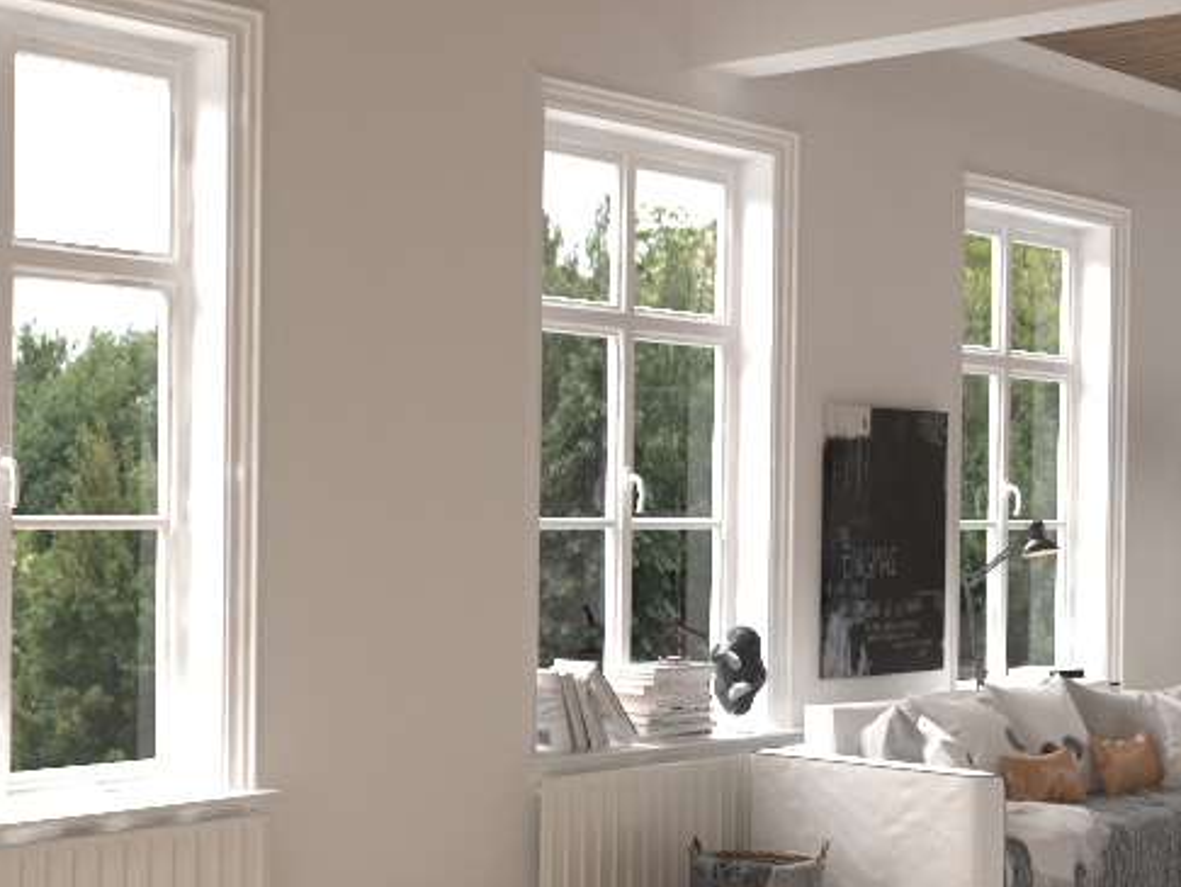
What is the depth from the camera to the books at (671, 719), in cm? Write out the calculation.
Edges: (631, 721), (712, 716)
Real size across the view ≈ 24.9 cm
Apparent size = √((712 − 631)² + (721 − 716)²) = 81 px
Focal length ≈ 2150 px
Distance = focal length × real size / apparent size = 2150 × 24.9 / 81 = 660.9 cm
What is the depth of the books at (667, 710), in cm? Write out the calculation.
Edges: (626, 710), (709, 709)
Real size across the view ≈ 25.5 cm
Apparent size = √((709 − 626)² + (710 − 709)²) = 83 px
Distance = focal length × real size / apparent size = 2150 × 25.5 / 83 = 660.5 cm
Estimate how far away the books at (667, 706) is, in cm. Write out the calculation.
Edges: (624, 706), (711, 708)
Real size across the view ≈ 26.7 cm
Apparent size = √((711 − 624)² + (708 − 706)²) = 87 px
Distance = focal length × real size / apparent size = 2150 × 26.7 / 87 = 659.8 cm
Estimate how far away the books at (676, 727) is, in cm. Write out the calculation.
Edges: (638, 732), (713, 724)
Real size across the view ≈ 23.1 cm
Apparent size = √((713 − 638)² + (732 − 724)²) = 75 px
Distance = focal length × real size / apparent size = 2150 × 23.1 / 75 = 662.2 cm
